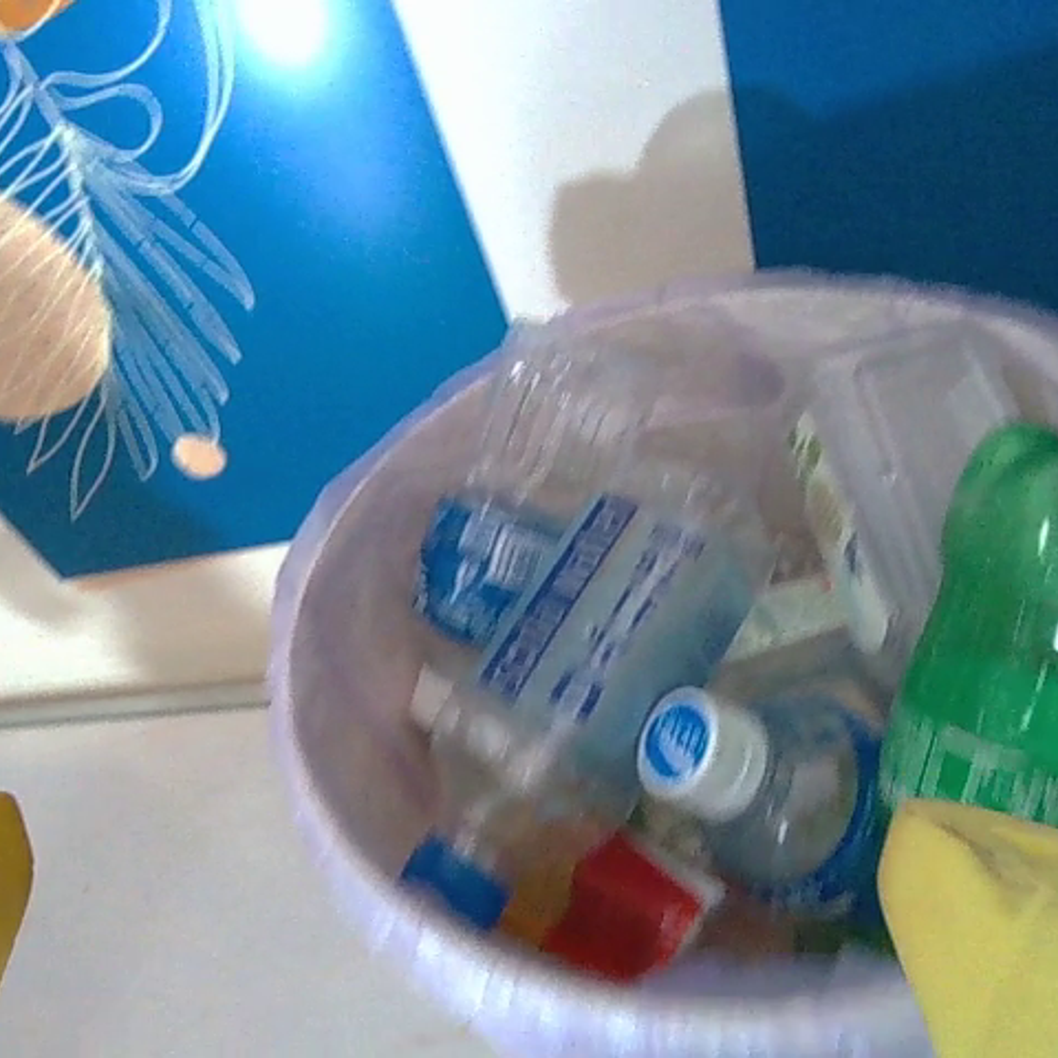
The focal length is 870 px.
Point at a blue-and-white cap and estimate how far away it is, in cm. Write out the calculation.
Position in the image: (704, 748)
Opposite edges: (644, 726), (759, 781)
Size in pixels = √((759 - 644)² + (781 - 726)²) = 127 px
Actual size ≈ 3.5 cm
Depth = focal length × actual size / size in pixels = 870 × 3.5 / 127 = 24.0 cm
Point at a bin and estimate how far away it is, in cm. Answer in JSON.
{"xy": [347, 649], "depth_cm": 31.3}
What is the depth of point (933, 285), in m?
0.407
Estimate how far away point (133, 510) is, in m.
0.611
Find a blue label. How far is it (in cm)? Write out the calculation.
Position in the image: (483, 552)
Opposite edges: (455, 638), (502, 507)
Size in pixels = √((502 - 455)² + (638 - 507)²) = 139 px
Actual size ≈ 5.1 cm
Depth = focal length × actual size / size in pixels = 870 × 5.1 / 139 = 31.9 cm
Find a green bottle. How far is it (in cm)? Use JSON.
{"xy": [1023, 710], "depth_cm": 18.5}
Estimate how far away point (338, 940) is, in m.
0.527
